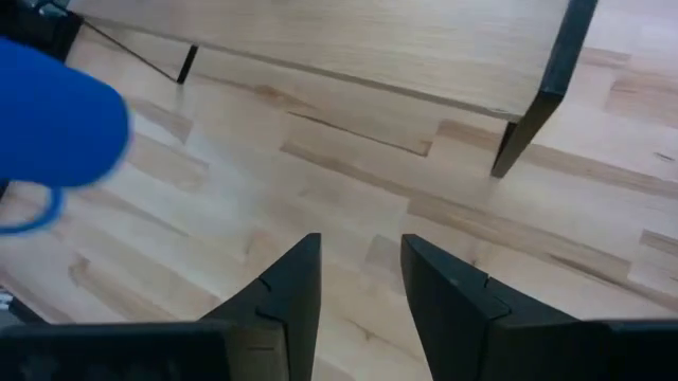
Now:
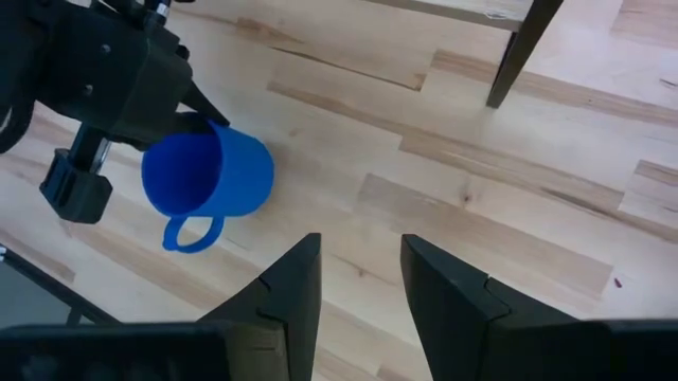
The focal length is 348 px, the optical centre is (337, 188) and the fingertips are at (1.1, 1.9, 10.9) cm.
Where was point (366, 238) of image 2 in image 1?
[372, 299]
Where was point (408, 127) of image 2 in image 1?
[415, 191]
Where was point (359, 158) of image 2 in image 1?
[367, 219]
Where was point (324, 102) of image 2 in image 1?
[335, 164]
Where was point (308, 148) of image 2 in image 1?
[317, 208]
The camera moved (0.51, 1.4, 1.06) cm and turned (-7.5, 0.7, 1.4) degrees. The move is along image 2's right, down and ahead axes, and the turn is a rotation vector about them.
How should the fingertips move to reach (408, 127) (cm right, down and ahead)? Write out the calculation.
In image 1: (415, 191)
Lens distortion: small
Without the rotation = (415, 191) rotated by (7.5, -0.7, -1.4) degrees = (411, 143)
Parallax in y = 143 - 127 = 16 px
Pixels from centre = 143 - 188 = -45 px
Depth = (focal length * move down - pixels from centre * move ahead) / parallax = (348 * 1.4 - (-45) * 1.06) / 16 = (487.2 - (-47.7)) / 16 = 534.9 / 16 = 33.4 cm
Right of the camera = (x - centre x) * depth / focal length = (408 - 337) * 33.4 / 348 = 6.8 cm
Down from the camera = (y - centre y) * depth / focal length = (127 - 188) * 33.4 / 348 = -5.9 cm
Offset = (right, down, depth) - fingertips = (6.8, -5.9, 33.4) - (1.1, 1.9, 10.9) = (5.7, -7.8, 22.5) cm
Between the fingers? no
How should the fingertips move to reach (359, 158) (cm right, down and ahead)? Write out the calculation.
In image 1: (367, 219)
Lens distortion: small
Without the rotation = (367, 219) rotated by (7.5, -0.7, -1.4) degrees = (363, 173)
Parallax in y = 173 - 158 = 15 px
Pixels from centre = 173 - 188 = -15 px
Depth = (focal length * move down - pixels from centre * move ahead) / parallax = (348 * 1.4 - (-15) * 1.06) / 15 = (487.2 - (-15.9)) / 15 = 503.1 / 15 = 33.5 cm
Right of the camera = (x - centre x) * depth / focal length = (359 - 337) * 33.5 / 348 = 2.1 cm
Down from the camera = (y - centre y) * depth / focal length = (158 - 188) * 33.5 / 348 = -2.9 cm
Offset = (right, down, depth) - fingertips = (2.1, -2.9, 33.5) - (1.1, 1.9, 10.9) = (1.0, -4.8, 22.6) cm
Between the fingers? no
